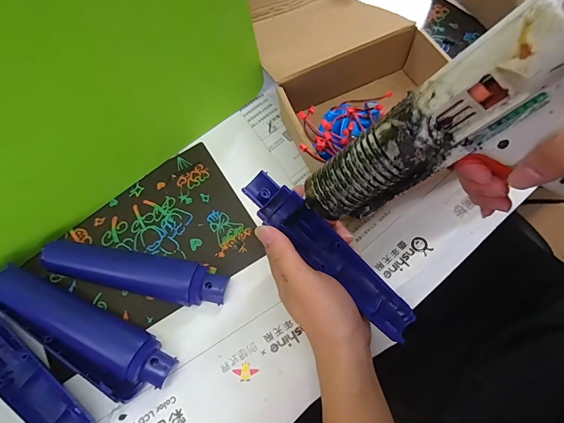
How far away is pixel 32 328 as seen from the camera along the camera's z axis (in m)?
0.294

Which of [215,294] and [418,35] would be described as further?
[418,35]

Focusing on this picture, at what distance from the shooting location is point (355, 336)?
254 millimetres

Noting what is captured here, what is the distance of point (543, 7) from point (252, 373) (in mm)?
296

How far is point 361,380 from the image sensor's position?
256 mm

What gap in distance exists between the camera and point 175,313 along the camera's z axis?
1.041 ft

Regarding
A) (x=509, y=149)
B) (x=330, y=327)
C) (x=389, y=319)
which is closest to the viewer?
(x=509, y=149)

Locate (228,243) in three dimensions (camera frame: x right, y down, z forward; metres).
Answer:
(-0.051, 0.031, 0.341)

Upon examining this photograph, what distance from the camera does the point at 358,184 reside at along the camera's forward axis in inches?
8.98

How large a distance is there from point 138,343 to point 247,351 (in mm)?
90

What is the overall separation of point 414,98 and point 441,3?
336 millimetres

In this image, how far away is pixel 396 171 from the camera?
0.215 meters

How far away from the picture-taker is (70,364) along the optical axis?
284 mm

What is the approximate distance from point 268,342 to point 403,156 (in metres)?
0.192

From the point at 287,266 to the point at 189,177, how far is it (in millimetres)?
171

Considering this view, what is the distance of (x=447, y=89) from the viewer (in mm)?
183

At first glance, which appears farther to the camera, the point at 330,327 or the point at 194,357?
the point at 194,357

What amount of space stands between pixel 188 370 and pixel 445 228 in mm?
261

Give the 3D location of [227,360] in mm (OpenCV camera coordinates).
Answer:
(-46, 125, 300)

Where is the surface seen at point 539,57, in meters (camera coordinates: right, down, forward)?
(0.114, -0.068, 0.158)

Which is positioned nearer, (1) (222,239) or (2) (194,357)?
(2) (194,357)

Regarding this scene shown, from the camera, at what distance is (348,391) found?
10.00 inches

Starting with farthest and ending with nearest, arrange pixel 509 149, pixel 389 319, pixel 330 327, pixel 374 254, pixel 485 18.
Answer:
pixel 485 18 > pixel 374 254 > pixel 389 319 > pixel 330 327 > pixel 509 149
